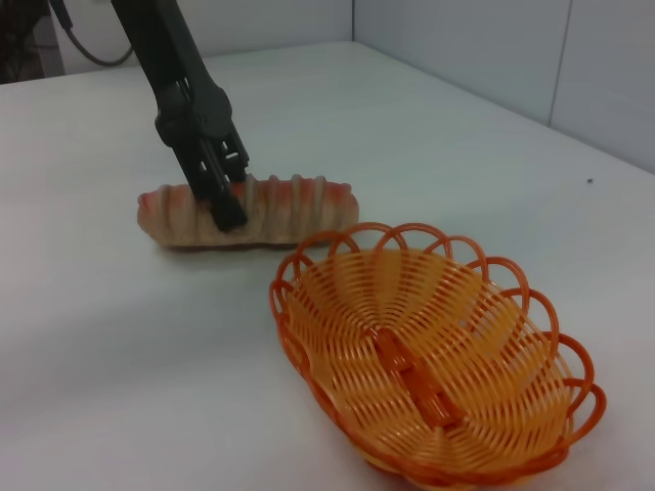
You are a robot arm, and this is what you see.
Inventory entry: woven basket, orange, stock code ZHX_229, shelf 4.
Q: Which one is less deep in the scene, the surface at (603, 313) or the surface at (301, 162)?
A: That's the surface at (603, 313).
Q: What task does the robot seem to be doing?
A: Putting bread in a basket
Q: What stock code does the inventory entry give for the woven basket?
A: The stock code is ZHX_229.
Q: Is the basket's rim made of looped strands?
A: Yes, the rim is made of looped strands.
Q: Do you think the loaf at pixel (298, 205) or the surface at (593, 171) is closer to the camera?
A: The loaf at pixel (298, 205) is closer.
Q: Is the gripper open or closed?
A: I can't tell for sure, because only a dark arm-like part over the ridged item is in view and its jaws aren't clear.
